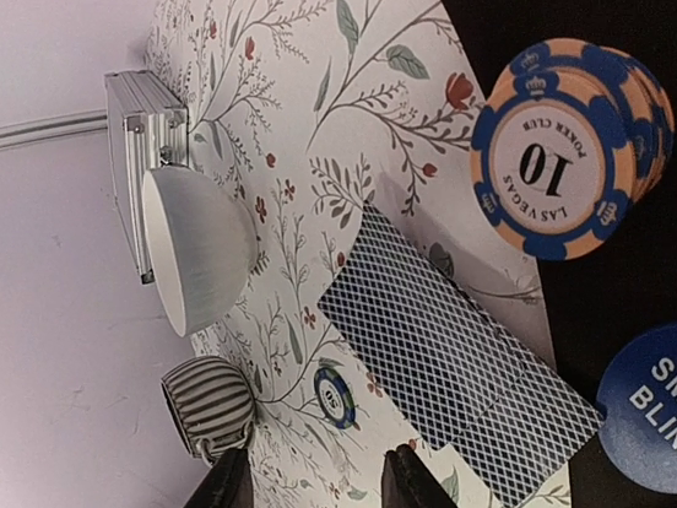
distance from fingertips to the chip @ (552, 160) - 87 mm
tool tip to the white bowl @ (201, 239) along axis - 160 mm
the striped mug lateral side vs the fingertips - Left
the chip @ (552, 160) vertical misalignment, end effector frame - Up 72 mm
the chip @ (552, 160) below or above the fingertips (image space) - Above
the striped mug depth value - 356 mm
